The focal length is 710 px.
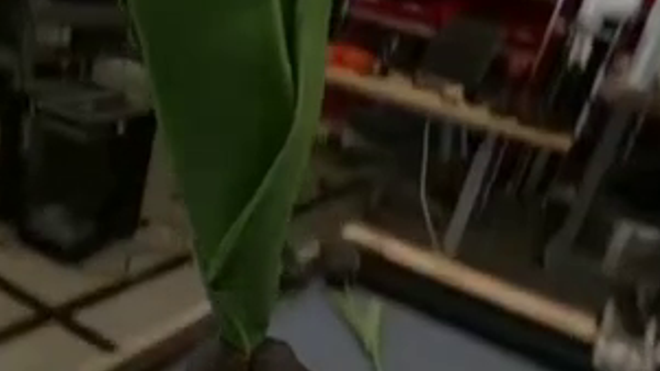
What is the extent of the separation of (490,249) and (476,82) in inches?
30.34

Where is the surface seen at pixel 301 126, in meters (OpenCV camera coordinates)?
(-0.004, -0.008, 0.095)

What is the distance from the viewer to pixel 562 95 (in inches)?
112.40

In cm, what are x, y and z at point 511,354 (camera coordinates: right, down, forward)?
(17.8, 17.0, 74.3)

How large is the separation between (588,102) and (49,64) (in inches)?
102.90

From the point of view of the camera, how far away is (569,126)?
9.026ft

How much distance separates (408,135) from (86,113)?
1740mm

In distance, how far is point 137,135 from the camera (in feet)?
8.35

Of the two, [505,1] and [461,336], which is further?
[505,1]

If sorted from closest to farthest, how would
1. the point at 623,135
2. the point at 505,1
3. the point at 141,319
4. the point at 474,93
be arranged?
1. the point at 141,319
2. the point at 623,135
3. the point at 474,93
4. the point at 505,1

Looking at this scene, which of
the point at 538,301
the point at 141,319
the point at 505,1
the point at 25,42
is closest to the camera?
the point at 538,301

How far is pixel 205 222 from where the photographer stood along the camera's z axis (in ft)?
0.31

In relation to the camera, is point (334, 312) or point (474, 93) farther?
point (474, 93)

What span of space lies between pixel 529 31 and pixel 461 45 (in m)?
0.48

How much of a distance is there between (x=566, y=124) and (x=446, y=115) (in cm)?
41.4

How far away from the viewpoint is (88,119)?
7.595 feet

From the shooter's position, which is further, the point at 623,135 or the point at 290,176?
the point at 623,135

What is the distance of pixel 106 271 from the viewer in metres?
2.47

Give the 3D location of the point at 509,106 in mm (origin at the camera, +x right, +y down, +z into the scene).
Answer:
(659, -290, 2908)

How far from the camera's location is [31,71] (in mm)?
3500

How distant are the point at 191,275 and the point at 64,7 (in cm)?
184.9

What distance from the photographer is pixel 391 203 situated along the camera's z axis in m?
3.94

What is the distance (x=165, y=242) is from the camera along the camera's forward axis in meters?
2.83
